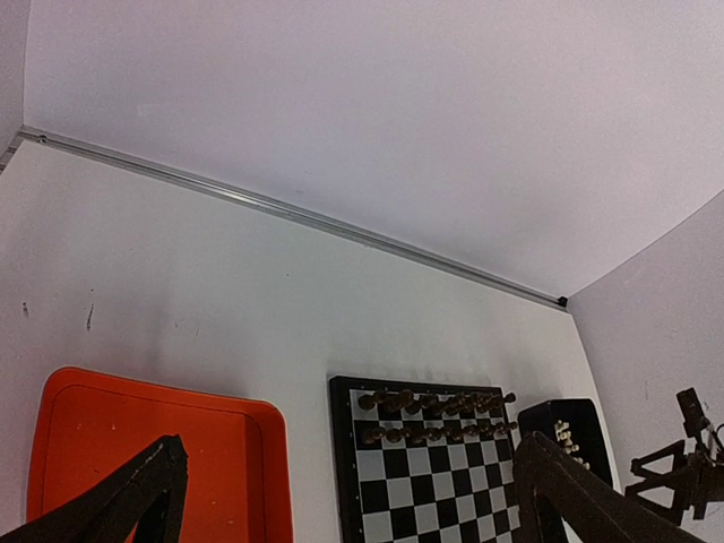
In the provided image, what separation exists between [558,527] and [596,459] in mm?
652

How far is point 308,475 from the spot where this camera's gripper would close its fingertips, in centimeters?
27.0

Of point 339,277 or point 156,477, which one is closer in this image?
point 156,477

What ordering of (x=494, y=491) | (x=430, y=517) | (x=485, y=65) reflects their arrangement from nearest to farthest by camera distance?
1. (x=430, y=517)
2. (x=485, y=65)
3. (x=494, y=491)

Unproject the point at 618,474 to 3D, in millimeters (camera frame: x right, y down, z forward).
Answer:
(603, 474, 637)

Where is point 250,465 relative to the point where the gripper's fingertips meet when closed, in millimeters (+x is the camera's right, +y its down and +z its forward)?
(-87, 120, 202)

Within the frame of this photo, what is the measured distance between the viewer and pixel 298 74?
1.191 feet

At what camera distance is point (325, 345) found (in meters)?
0.413

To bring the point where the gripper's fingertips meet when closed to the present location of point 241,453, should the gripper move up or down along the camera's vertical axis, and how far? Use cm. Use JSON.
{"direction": "down", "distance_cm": 11.0}

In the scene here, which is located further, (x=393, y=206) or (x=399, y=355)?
(x=393, y=206)

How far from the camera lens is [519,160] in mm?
491

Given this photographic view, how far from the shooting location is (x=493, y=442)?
451 mm

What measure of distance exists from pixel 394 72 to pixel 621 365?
808mm

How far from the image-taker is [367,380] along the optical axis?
399 mm

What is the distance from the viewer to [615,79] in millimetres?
377

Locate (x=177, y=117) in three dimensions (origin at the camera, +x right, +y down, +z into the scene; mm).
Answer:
(-197, -167, 382)

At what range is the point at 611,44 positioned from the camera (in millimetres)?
336

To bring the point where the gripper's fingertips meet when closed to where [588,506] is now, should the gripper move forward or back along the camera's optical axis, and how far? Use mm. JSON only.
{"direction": "back", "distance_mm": 36}

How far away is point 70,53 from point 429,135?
0.425 m

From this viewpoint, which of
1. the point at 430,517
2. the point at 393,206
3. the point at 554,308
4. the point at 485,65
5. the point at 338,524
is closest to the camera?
the point at 338,524

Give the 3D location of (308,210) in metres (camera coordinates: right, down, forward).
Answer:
(-0.061, -0.075, 0.533)

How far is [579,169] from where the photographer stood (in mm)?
511

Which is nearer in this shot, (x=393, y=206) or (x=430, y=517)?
(x=430, y=517)

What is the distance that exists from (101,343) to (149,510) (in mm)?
260

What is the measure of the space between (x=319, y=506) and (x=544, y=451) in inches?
11.70

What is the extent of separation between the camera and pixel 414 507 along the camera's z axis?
0.339 m

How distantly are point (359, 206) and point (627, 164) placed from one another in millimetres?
452
